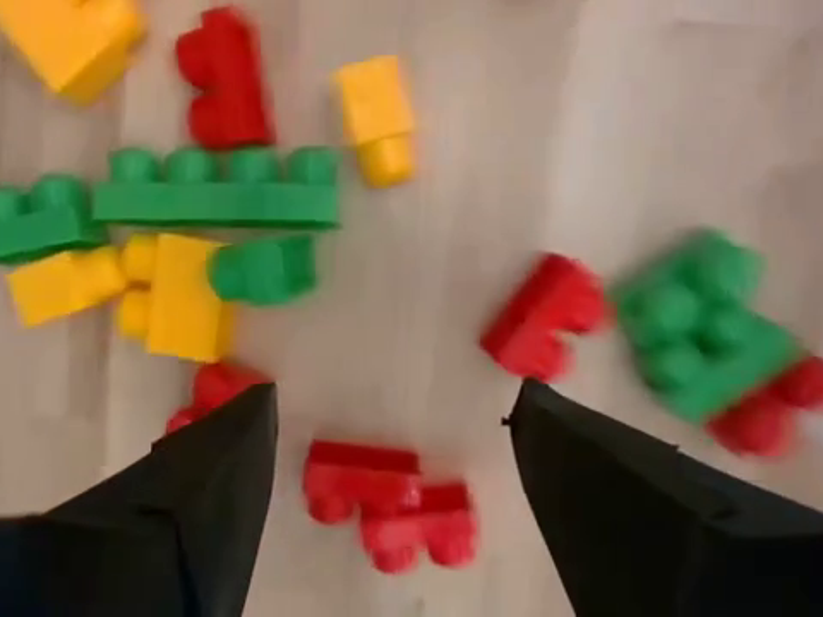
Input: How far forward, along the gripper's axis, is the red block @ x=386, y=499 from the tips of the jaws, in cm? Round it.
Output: about 14 centimeters
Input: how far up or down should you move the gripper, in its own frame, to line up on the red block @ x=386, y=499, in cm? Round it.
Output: down: 14 centimeters
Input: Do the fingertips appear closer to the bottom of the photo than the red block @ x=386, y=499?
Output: no
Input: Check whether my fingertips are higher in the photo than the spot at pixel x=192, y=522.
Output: yes
